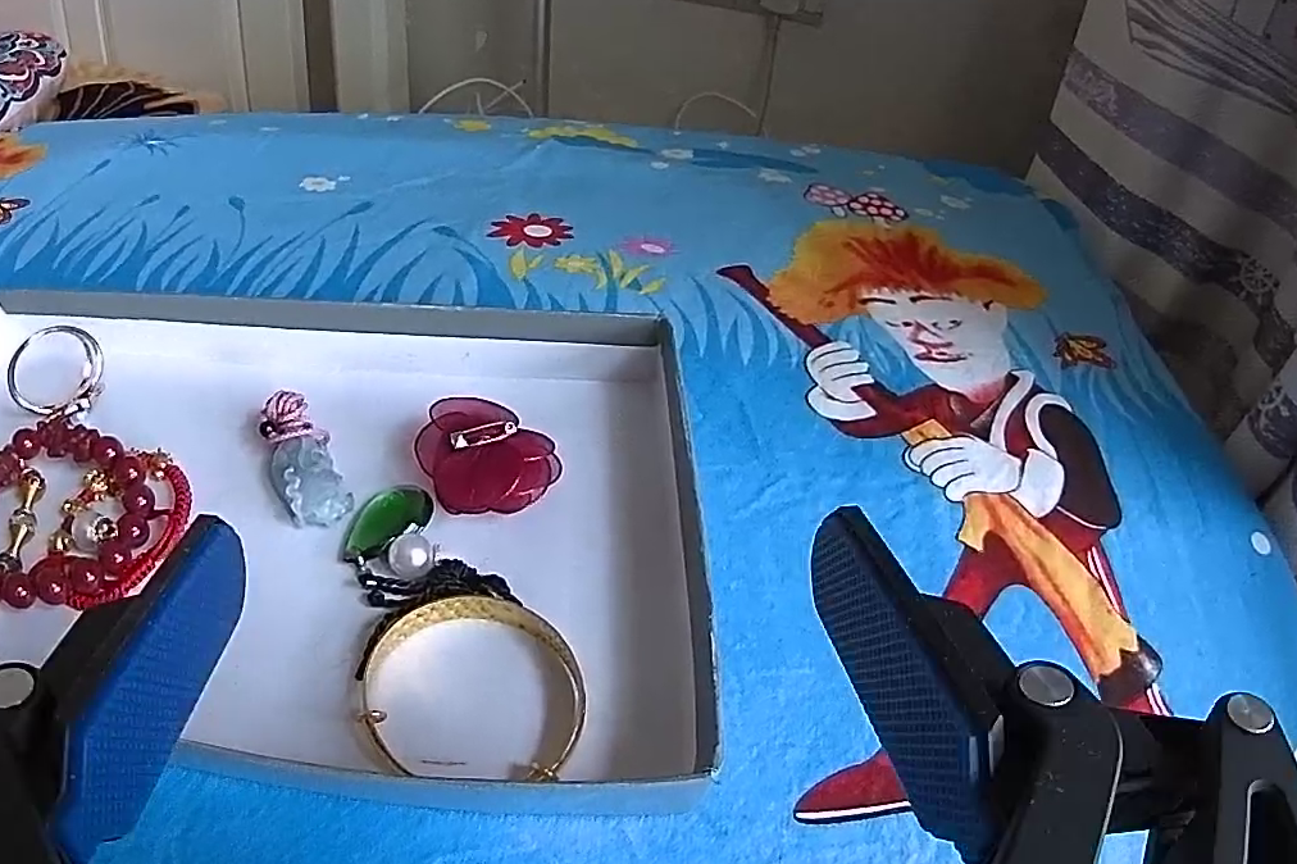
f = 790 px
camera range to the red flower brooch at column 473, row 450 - 24.0cm
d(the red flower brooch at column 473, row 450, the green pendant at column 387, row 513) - 3.4cm
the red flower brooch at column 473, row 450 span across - 4.4cm
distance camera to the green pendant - 23.9cm
